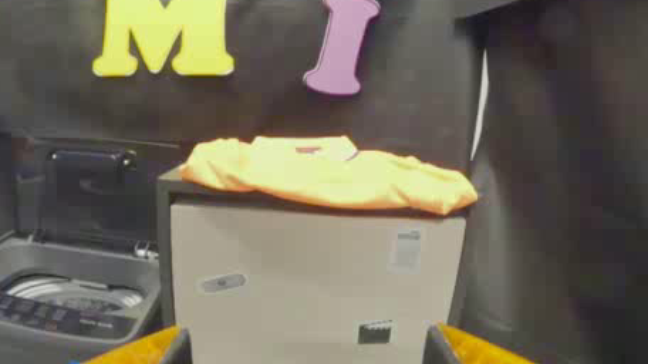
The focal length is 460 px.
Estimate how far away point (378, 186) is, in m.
0.525
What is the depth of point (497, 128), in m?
1.018
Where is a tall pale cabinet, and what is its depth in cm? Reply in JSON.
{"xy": [314, 362], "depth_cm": 55.4}
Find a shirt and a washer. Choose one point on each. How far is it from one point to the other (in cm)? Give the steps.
Shirt: pixel (328, 175), depth ≈ 55.1 cm
Washer: pixel (44, 334), depth ≈ 46.4 cm
Difference across the image ≈ 43.4 cm
Depth difference = 55.1 − 46.4 = 8.7 cm
Distance = √(difference across the image² + depth difference²) = √(43.4² + 8.7²) = 44.3 cm
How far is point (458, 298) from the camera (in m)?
0.558
